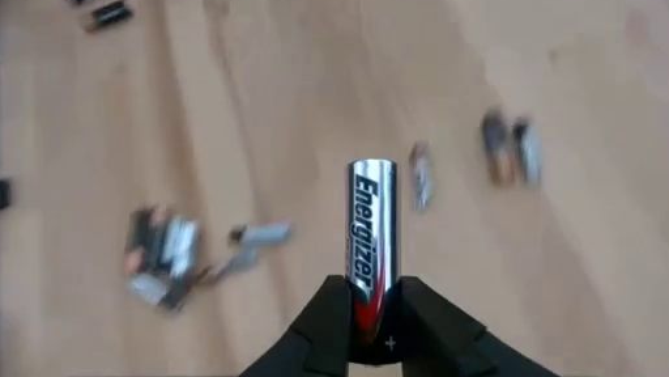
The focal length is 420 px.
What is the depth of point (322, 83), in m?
0.34
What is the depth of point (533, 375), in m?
0.06
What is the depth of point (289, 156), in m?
0.32
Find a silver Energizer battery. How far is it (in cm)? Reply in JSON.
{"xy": [371, 229], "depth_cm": 10.0}
